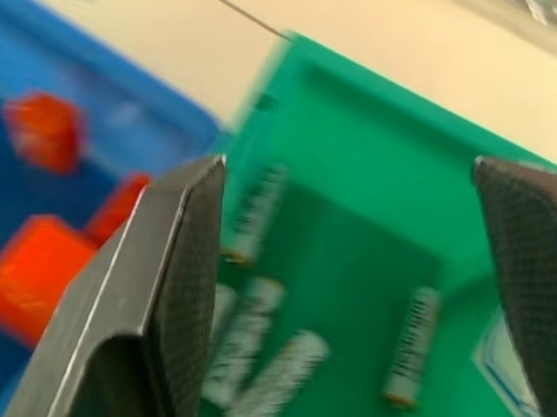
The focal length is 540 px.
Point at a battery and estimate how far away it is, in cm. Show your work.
Pixel: (416, 338)
Edges: (398, 404), (427, 289)
Size in the image = sqrt((427 - 398)^2 + (404 - 289)^2) = 119 px
Physical size: about 4.7 cm
Depth = focal length * physical size / size in the image = 540 * 4.7 / 119 = 21.3 cm
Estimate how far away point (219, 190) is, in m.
0.094
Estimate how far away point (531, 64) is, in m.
0.320
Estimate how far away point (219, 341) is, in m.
0.198
